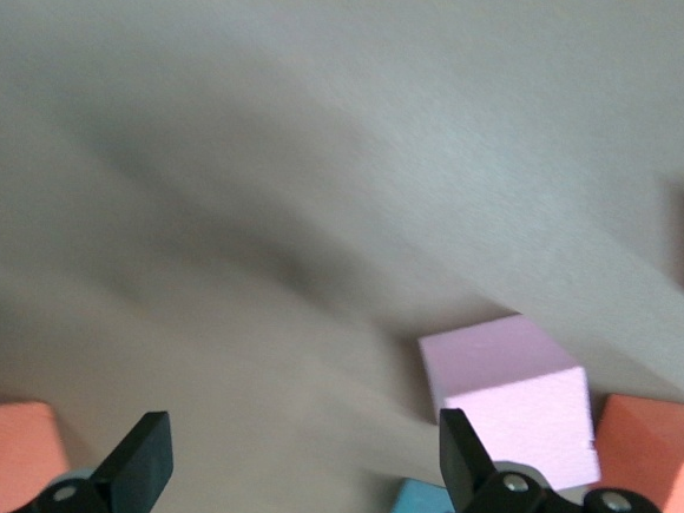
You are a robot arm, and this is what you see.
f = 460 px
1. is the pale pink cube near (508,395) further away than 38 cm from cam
no
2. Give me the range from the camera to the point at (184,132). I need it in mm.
224 mm
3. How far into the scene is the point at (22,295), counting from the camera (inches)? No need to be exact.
10 in
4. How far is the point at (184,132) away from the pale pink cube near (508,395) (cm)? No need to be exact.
20 cm
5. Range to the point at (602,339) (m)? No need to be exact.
0.26 m
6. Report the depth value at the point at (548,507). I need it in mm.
101 mm
